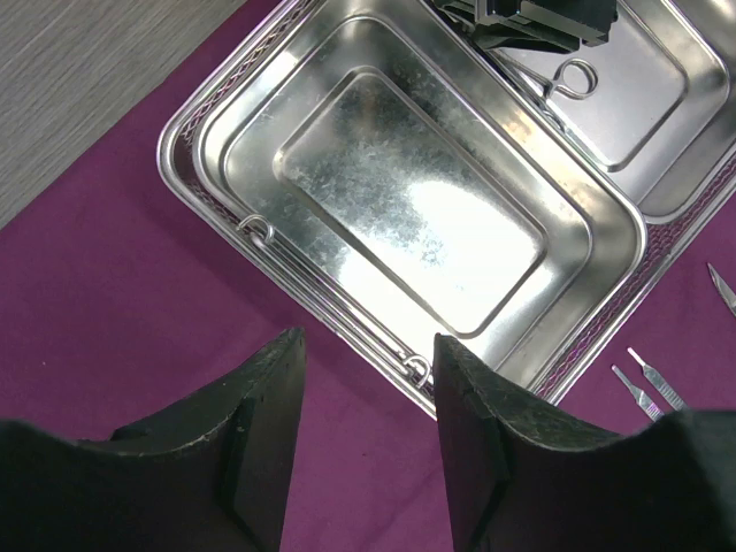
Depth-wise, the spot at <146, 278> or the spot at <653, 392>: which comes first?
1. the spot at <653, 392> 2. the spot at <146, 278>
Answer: 2.
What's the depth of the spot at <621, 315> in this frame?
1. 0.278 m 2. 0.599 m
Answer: 1.
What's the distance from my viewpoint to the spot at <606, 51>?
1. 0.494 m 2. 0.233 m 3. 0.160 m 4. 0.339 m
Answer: 4.
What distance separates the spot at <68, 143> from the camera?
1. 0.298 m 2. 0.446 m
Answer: 1.
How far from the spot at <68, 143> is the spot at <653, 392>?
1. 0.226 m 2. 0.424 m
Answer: 2.
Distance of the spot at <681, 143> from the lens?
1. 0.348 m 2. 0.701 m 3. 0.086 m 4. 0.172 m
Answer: 1.
